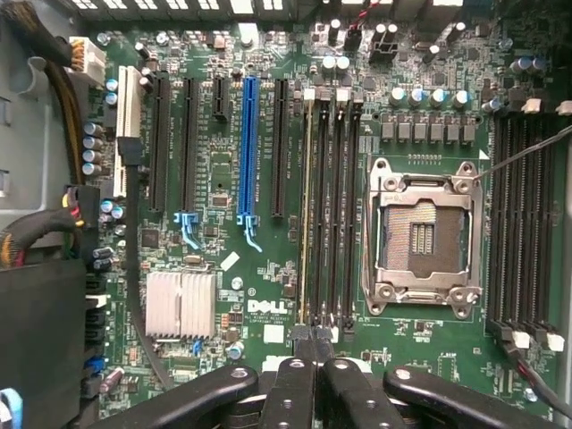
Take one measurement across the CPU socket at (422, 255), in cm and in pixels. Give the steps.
Real size ≈ 8.3 cm
Edge pixels: (421, 303), (426, 174)
Size in the image = sqrt((426 - 421)^2 + (303 - 174)^2) = 129 px
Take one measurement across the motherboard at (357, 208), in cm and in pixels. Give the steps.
Real size ≈ 30.4 cm
Edge pixels: (101, 207), (561, 210)
Size in the image = sqrt((561 - 101)^2 + (210 - 207)^2) = 460 px
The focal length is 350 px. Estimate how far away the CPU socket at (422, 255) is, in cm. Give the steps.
Depth = focal length * real size / size in the image = 350 * 8.3 / 129 = 22.5 cm
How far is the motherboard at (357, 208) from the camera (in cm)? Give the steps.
Depth = focal length * real size / size in the image = 350 * 30.4 / 460 = 23.1 cm
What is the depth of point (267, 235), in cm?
23.7
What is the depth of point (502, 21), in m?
0.229
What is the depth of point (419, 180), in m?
0.228
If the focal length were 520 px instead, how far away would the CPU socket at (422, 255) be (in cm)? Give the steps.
Depth = focal length * real size / size in the image = 520 * 8.3 / 129 = 33.5 cm
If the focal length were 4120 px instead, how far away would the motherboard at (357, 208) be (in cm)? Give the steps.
Depth = focal length * real size / size in the image = 4120 * 30.4 / 460 = 272.3 cm
